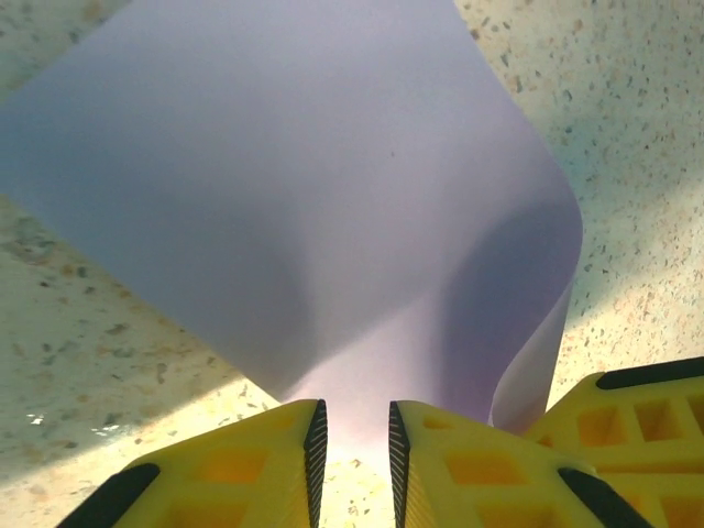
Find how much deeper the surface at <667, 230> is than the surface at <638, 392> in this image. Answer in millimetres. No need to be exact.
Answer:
Around 77 mm, I think.
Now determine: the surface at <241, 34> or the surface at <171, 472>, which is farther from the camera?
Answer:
The surface at <241, 34>, it's more distant.
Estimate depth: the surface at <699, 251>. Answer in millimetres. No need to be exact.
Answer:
It's 201 mm away.
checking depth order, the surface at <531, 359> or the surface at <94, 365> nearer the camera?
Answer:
The closer one is the surface at <94, 365>.
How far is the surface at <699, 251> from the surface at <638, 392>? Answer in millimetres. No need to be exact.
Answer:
My estimate is 140 mm.
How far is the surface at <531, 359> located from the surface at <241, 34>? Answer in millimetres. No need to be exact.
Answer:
Looks like 141 mm.
